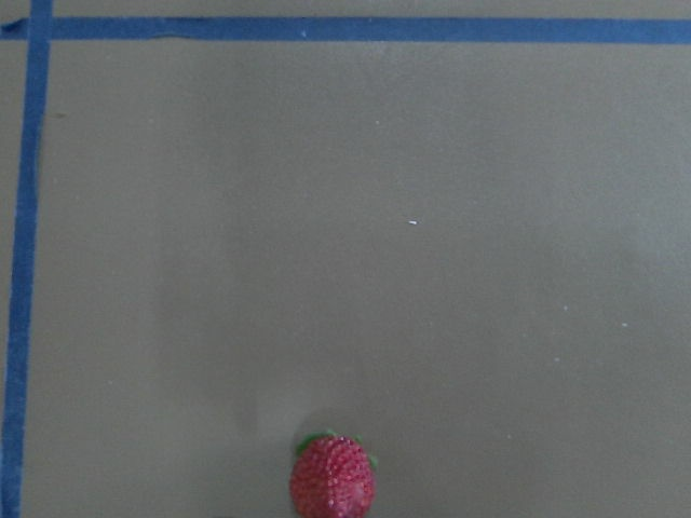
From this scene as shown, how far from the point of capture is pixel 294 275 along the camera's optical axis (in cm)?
20.0

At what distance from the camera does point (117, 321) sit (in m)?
0.202

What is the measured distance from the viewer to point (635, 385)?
0.192 metres

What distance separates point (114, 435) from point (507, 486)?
15.6 centimetres

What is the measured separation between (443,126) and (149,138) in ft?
0.393

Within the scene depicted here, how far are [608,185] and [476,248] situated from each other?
0.188 feet

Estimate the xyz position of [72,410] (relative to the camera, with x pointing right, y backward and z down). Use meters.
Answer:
(-0.111, -0.202, 0.062)

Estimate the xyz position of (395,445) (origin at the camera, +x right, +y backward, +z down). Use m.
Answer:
(0.019, -0.195, 0.073)

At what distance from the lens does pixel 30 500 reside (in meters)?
0.201

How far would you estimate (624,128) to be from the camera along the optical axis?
0.645 feet

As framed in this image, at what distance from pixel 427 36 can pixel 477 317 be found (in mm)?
115

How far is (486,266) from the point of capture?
197 mm

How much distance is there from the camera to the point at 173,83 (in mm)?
206

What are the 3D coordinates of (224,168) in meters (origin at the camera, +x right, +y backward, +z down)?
(-0.050, -0.203, -0.036)

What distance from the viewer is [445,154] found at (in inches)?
7.84

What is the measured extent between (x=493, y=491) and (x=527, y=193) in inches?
4.60

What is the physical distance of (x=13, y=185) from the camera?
0.207 m

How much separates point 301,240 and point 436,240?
5.4 centimetres
